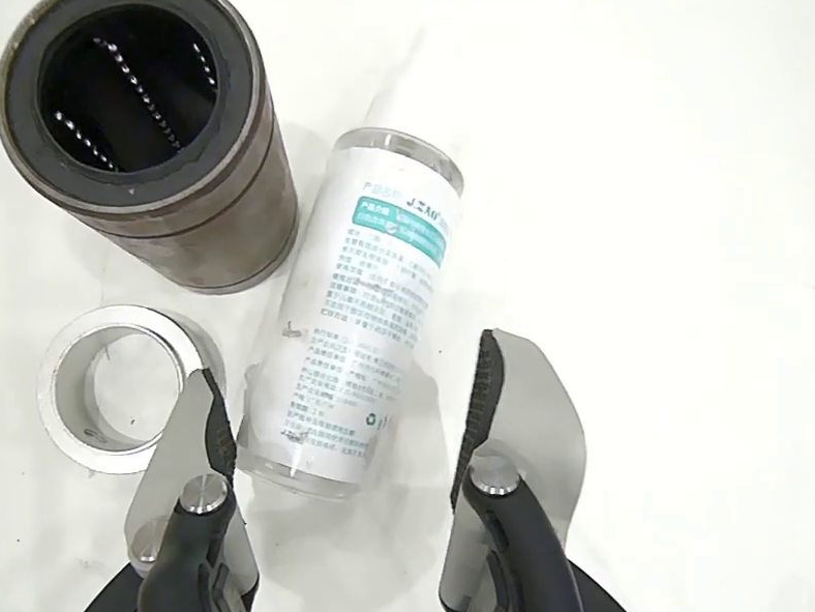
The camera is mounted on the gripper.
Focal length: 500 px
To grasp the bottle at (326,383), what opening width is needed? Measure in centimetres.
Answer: 4
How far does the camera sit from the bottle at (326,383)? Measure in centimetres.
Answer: 12
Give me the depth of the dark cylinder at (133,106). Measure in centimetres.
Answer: 12
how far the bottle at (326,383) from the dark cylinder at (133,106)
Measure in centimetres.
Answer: 8
